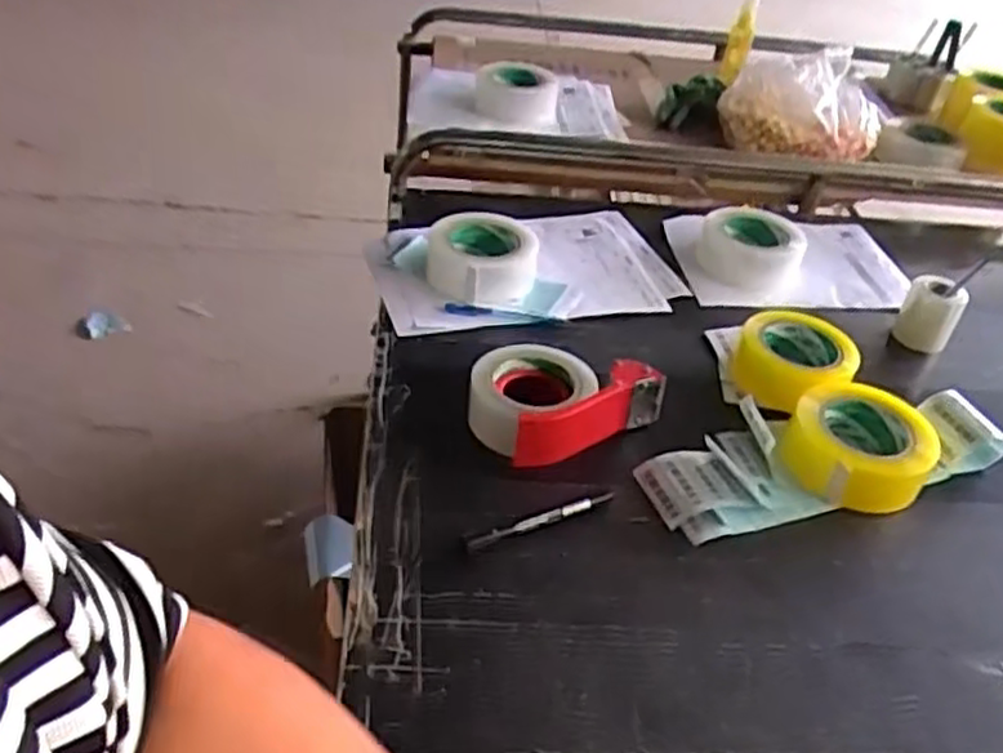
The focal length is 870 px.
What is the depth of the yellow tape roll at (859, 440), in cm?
79.1
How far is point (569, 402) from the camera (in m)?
0.769
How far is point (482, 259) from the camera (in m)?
0.970
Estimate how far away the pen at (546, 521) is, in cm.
70.4
